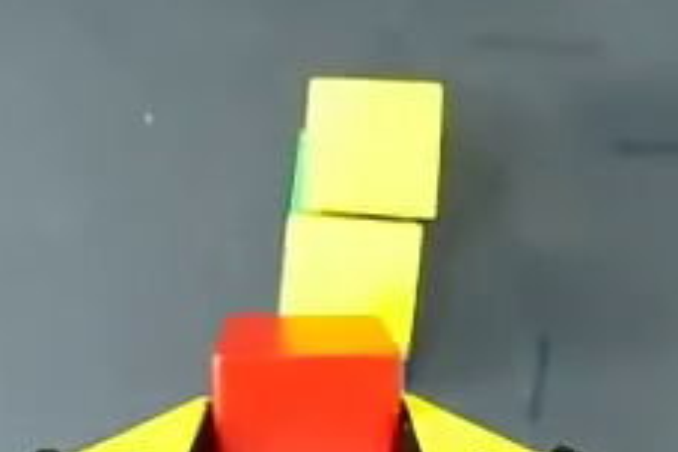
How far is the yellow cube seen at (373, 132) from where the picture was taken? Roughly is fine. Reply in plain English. The yellow cube seen at (373, 132) has a depth from the camera of 14 cm.
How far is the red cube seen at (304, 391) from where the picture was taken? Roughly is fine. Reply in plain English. The red cube seen at (304, 391) has a depth from the camera of 9 cm.
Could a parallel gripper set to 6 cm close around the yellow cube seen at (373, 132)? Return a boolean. true
